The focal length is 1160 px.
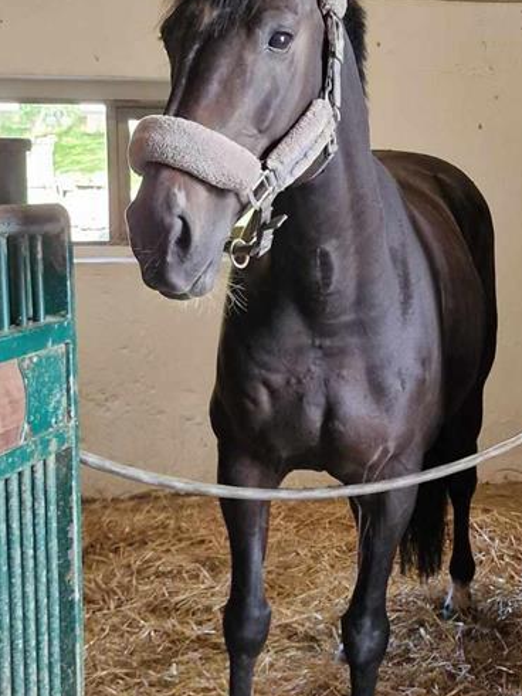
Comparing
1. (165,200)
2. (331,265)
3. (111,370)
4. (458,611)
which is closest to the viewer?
(165,200)

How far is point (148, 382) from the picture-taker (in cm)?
453

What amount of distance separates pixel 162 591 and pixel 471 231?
1398 millimetres

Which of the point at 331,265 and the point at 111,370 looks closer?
the point at 331,265

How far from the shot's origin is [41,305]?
1.59 meters

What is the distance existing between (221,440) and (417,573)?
1.02 meters

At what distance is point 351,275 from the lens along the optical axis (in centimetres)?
199

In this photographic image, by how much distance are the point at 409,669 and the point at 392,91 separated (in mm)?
2514

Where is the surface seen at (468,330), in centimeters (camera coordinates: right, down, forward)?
(49, -4, 271)

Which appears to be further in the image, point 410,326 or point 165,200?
point 410,326

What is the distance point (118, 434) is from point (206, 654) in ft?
5.41

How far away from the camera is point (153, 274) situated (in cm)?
152

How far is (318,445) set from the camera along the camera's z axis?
2083 millimetres

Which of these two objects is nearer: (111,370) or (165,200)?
(165,200)

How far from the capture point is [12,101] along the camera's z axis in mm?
4480

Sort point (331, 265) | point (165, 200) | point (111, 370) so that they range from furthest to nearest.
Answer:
point (111, 370)
point (331, 265)
point (165, 200)

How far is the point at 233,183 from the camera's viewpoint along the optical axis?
5.13ft

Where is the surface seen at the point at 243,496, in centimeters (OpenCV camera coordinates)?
(-3, 25, 197)

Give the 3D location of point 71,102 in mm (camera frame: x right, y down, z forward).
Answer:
(-712, -928, 4508)

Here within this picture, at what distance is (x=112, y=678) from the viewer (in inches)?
113

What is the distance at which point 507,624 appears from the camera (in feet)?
10.1

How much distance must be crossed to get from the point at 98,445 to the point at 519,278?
1.82 metres

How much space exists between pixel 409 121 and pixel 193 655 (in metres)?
2.45
